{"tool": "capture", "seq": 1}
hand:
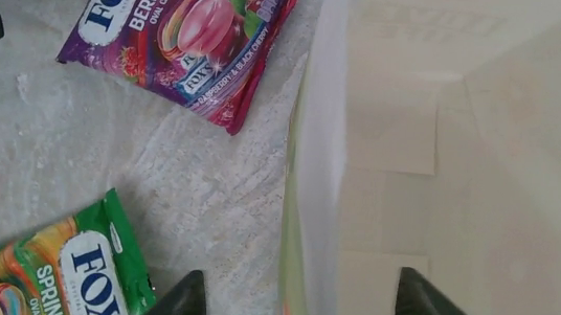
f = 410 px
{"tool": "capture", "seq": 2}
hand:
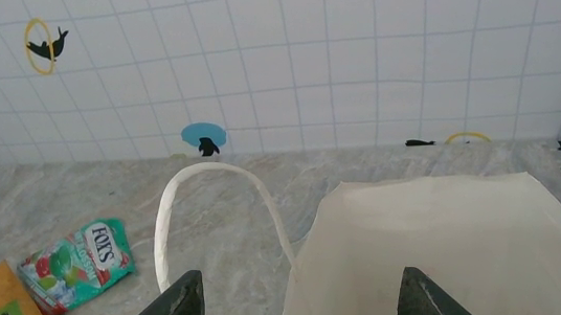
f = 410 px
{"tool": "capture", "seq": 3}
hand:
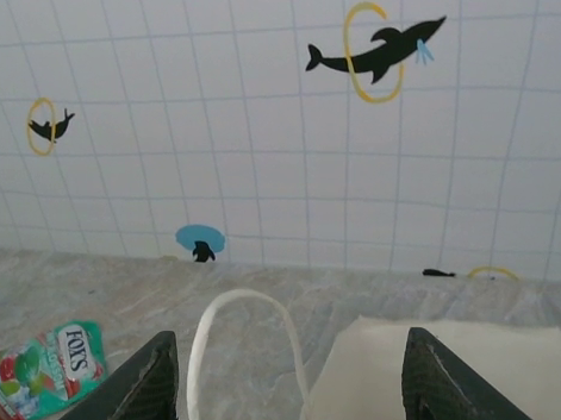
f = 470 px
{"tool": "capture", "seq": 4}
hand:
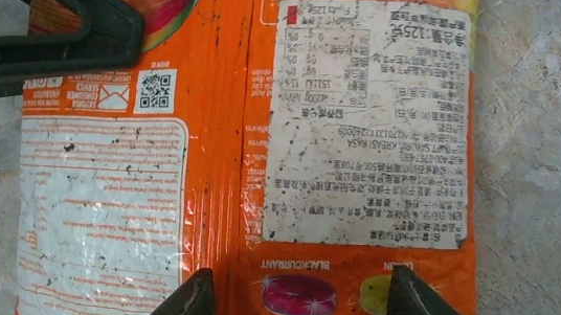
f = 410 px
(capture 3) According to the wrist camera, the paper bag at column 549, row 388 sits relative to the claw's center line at 6 inches down.
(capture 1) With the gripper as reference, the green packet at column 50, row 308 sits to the left.
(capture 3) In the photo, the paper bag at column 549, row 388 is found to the right of the gripper.
